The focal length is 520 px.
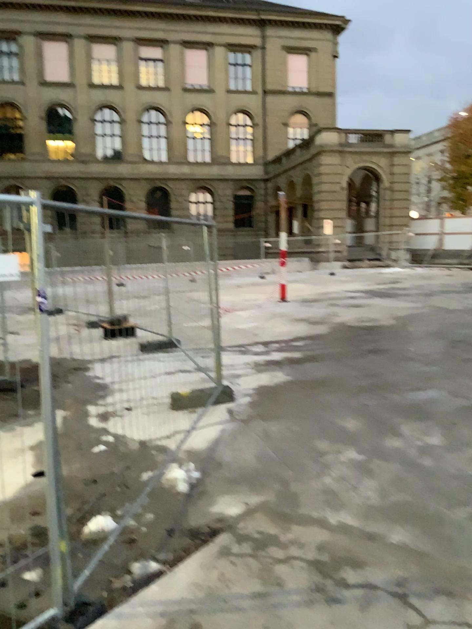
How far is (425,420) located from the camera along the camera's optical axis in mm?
4887

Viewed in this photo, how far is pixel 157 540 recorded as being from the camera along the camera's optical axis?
3127 millimetres

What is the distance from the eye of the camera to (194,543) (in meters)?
3.08

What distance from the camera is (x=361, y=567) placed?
2732 millimetres

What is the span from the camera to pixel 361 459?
414 cm

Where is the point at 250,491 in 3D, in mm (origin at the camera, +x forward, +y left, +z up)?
(3742, -113, -1317)

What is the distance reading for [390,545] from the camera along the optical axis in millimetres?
2945

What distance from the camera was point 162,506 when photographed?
11.8ft

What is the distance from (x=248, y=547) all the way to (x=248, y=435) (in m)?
1.82

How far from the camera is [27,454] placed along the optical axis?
4715 millimetres

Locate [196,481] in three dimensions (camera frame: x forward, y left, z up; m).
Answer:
(3.96, 0.29, -1.32)

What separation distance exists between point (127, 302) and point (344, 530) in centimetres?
189

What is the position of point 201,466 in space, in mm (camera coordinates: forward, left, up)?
(4211, 269, -1284)

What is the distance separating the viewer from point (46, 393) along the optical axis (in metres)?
2.21
